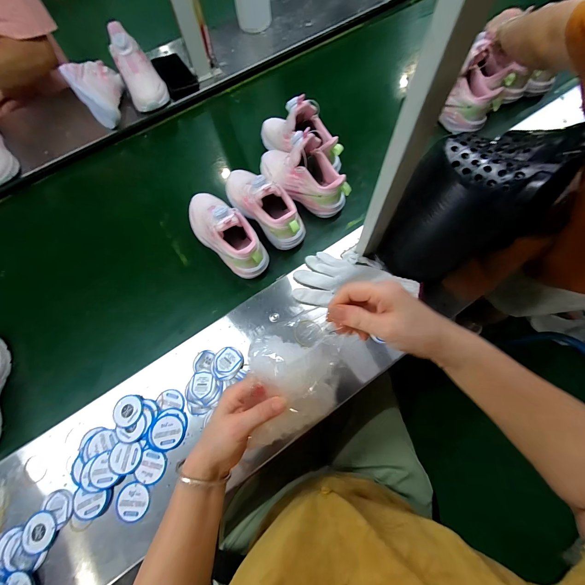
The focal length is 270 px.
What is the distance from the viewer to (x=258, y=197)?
1.563 ft

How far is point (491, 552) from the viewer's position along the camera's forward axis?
0.684 m

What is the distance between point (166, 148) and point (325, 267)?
580mm

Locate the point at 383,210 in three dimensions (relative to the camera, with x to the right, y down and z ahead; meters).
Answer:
(0.127, -0.115, 0.375)

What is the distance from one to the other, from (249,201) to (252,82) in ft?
1.488

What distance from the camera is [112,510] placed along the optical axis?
38.1cm

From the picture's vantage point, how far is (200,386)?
43.6 cm

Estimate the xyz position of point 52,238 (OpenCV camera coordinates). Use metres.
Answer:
(-0.675, -0.151, 0.754)

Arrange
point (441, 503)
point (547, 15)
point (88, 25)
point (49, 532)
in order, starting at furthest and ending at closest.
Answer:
point (88, 25) → point (441, 503) → point (547, 15) → point (49, 532)

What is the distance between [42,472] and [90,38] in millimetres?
1633

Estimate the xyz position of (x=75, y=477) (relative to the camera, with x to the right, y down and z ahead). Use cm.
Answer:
(-32.4, 27.7, 40.0)

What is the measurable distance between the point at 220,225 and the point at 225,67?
652 mm

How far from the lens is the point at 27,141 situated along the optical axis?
77.1 centimetres

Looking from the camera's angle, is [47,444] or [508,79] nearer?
[47,444]

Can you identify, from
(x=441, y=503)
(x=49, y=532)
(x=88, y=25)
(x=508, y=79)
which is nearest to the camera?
(x=49, y=532)

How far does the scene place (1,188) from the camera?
57.9cm

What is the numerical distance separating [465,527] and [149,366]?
3.118 ft

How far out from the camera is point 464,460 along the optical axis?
79.6cm

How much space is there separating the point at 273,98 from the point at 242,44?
194 mm

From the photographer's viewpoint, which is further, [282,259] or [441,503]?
[441,503]

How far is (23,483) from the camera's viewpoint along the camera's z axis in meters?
0.402

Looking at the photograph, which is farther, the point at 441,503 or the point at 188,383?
the point at 441,503

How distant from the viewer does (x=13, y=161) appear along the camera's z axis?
1.951 feet
